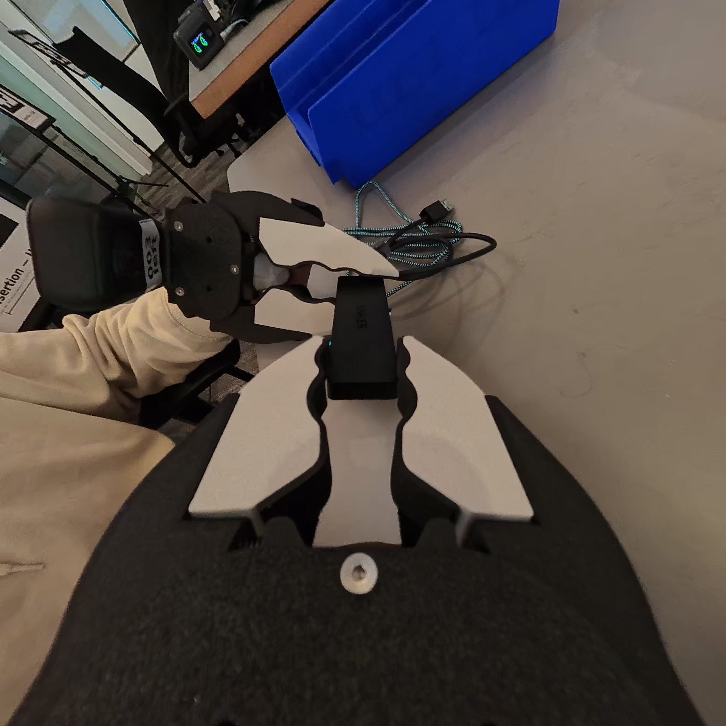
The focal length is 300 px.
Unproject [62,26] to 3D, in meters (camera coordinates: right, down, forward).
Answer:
(-3.184, -3.574, 3.233)

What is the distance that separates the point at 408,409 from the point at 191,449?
6.1 centimetres

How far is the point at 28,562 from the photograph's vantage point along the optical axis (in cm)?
23.6

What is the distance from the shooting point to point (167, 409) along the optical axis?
449 millimetres

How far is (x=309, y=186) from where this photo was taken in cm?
44.1

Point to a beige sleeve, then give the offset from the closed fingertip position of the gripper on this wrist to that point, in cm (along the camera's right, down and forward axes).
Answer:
(78, 373), offset (-32.7, 2.2, 20.7)

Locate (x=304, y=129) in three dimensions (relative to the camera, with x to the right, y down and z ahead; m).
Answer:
(-0.077, -0.310, 0.404)

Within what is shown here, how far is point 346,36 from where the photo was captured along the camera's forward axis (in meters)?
0.413

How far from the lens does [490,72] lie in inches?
13.13

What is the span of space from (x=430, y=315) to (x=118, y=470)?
1.196 feet

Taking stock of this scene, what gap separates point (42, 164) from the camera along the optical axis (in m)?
3.212

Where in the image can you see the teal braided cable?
(412,243)

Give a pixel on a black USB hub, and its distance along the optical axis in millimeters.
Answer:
[361, 334], 150 millimeters

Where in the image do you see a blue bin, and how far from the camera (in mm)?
(412, 78), 308 mm

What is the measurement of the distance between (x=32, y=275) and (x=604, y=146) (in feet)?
2.615

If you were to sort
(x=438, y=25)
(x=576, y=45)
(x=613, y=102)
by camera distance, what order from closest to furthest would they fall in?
(x=613, y=102), (x=438, y=25), (x=576, y=45)

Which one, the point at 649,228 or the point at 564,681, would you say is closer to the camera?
the point at 564,681

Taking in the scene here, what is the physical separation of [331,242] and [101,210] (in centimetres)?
10.9

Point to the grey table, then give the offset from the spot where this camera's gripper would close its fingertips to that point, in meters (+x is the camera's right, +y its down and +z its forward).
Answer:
[589,353], offset (0.144, 0.004, 0.050)

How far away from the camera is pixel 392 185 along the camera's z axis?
35.3 centimetres

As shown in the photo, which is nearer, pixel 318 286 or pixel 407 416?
pixel 407 416

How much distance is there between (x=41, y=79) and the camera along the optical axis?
3.190 metres
